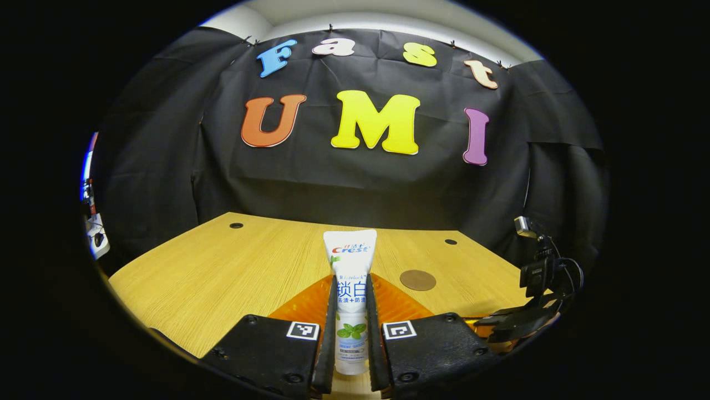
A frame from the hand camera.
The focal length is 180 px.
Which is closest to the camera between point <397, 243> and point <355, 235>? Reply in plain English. Point <355, 235> sits closer.
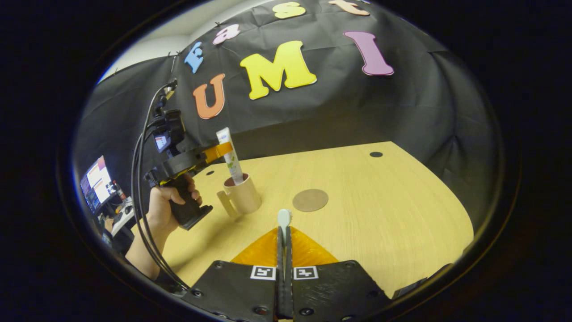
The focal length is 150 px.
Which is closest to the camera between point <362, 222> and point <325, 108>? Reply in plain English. Point <362, 222> sits closer.
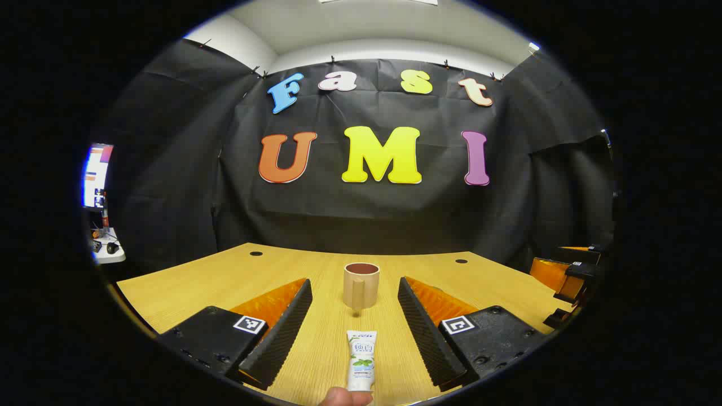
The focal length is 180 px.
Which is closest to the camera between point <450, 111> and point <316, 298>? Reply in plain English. Point <316, 298> sits closer.
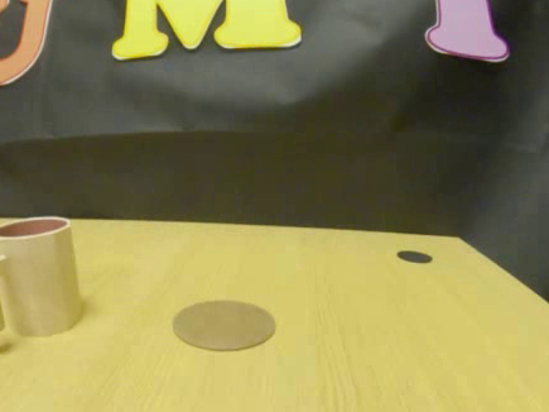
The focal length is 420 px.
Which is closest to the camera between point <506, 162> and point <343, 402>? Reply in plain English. Point <343, 402> sits closer.
